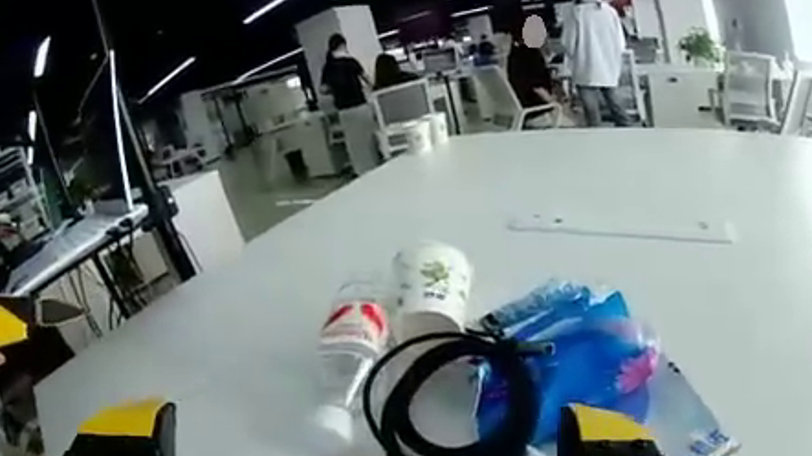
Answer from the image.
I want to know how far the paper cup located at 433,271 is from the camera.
Approx. 30.8 cm
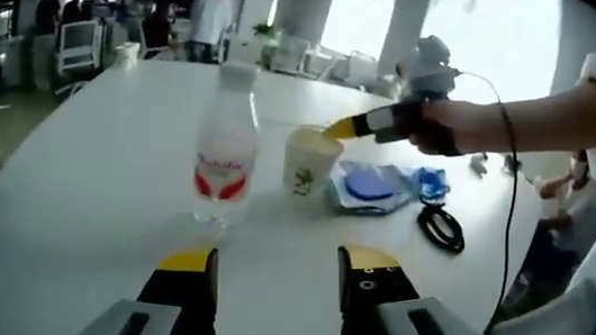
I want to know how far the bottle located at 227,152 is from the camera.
Approx. 18.3 cm
